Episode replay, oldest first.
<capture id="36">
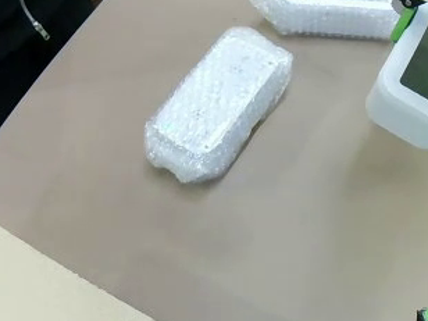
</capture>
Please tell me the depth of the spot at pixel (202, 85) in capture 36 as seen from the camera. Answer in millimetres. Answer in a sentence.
Relative to the camera, the spot at pixel (202, 85) in capture 36 sits at a depth of 497 mm.
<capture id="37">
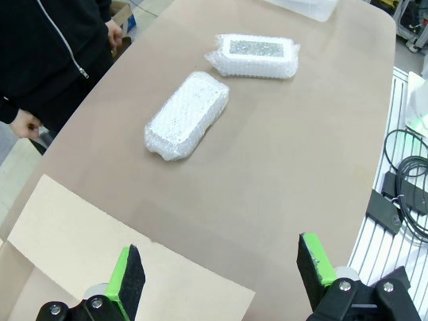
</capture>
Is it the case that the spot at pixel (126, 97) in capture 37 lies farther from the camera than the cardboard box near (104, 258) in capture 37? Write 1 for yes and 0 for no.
1
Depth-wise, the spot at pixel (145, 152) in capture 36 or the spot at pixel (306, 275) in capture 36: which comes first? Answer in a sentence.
Between the spot at pixel (145, 152) in capture 36 and the spot at pixel (306, 275) in capture 36, the one more in the foreground is the spot at pixel (306, 275) in capture 36.
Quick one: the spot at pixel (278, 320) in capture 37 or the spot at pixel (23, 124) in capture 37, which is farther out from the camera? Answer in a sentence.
Of the spot at pixel (23, 124) in capture 37 and the spot at pixel (278, 320) in capture 37, the camera is farther from the spot at pixel (23, 124) in capture 37.
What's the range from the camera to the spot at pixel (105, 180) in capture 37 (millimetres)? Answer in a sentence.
The picture puts the spot at pixel (105, 180) in capture 37 at a depth of 490 mm.
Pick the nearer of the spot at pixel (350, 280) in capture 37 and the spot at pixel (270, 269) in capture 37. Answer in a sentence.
When the spot at pixel (350, 280) in capture 37 and the spot at pixel (270, 269) in capture 37 are compared by distance to the camera, the closer is the spot at pixel (350, 280) in capture 37.
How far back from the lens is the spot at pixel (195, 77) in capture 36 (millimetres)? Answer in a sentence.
The distance between the lens and the spot at pixel (195, 77) in capture 36 is 502 mm.
